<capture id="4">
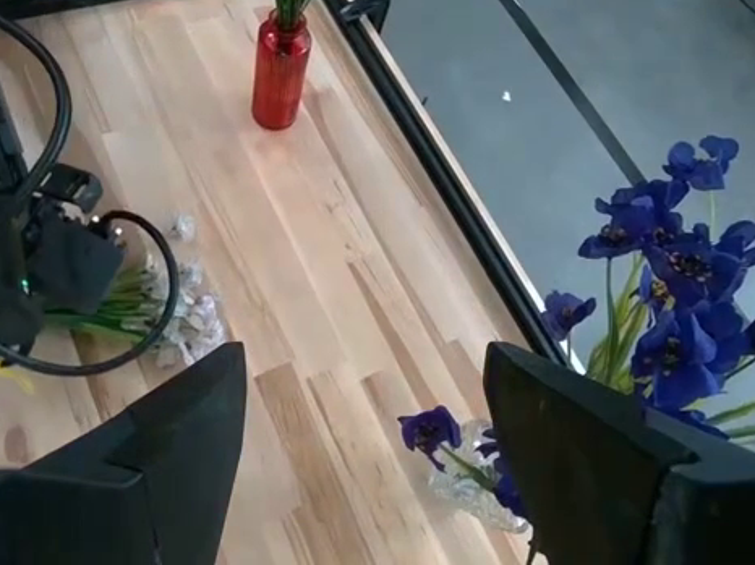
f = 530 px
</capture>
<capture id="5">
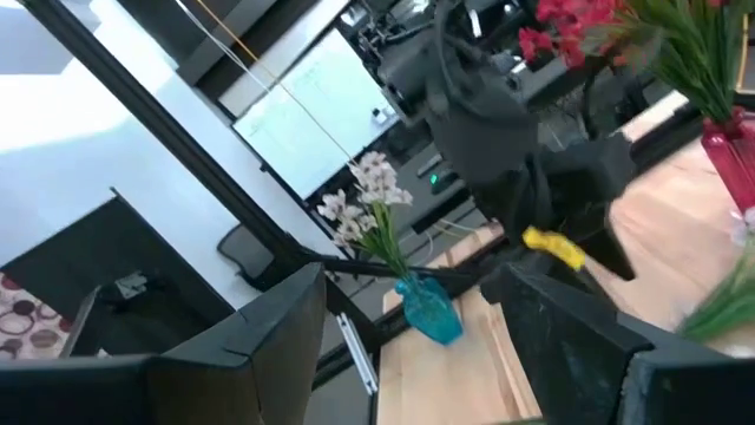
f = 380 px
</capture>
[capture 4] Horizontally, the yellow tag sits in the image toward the left.
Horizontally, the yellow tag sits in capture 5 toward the right.
